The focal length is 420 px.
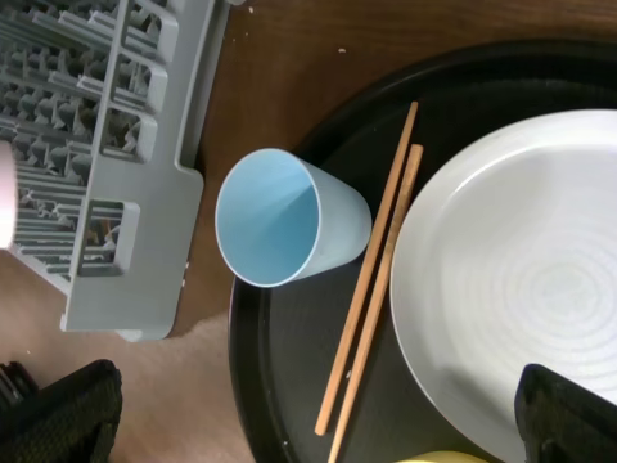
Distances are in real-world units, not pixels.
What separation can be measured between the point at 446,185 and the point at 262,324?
0.607 ft

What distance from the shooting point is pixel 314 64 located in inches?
12.95

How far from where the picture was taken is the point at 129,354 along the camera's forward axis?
0.445 meters

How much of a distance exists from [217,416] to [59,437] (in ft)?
1.057

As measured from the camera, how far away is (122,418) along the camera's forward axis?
0.446 metres

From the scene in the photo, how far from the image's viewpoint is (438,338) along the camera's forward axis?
258 mm

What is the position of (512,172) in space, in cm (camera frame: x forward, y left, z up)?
(23.4, -11.6, 3.3)

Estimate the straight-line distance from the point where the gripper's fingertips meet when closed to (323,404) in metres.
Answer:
0.224

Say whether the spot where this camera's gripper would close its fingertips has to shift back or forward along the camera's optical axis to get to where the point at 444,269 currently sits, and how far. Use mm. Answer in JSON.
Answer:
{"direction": "forward", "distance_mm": 164}

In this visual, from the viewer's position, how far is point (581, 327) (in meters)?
0.217

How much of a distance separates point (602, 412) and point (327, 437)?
266 mm

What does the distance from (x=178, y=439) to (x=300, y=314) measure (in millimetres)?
193

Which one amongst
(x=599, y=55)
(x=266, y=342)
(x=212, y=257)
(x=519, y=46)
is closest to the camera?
(x=599, y=55)

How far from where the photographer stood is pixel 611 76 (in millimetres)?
208

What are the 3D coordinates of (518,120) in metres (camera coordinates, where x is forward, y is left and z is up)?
(0.239, -0.122, 0.065)

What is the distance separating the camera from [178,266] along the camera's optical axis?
0.394 m

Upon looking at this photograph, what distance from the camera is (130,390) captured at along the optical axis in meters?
0.441

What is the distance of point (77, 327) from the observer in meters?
0.335

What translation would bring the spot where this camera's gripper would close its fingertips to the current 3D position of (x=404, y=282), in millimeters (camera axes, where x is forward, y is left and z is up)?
(165, -58, 3)

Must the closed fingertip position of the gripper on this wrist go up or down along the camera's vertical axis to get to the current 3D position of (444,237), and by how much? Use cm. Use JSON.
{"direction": "up", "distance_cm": 3.1}

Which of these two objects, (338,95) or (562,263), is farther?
(338,95)

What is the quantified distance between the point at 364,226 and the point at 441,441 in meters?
0.143

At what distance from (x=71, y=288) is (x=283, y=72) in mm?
240

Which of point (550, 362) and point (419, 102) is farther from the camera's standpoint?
point (419, 102)

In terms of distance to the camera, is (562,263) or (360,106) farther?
(360,106)

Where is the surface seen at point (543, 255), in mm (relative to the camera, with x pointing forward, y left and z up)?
(229, -131, -13)

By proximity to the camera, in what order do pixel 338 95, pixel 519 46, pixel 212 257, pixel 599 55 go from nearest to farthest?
pixel 599 55, pixel 519 46, pixel 338 95, pixel 212 257
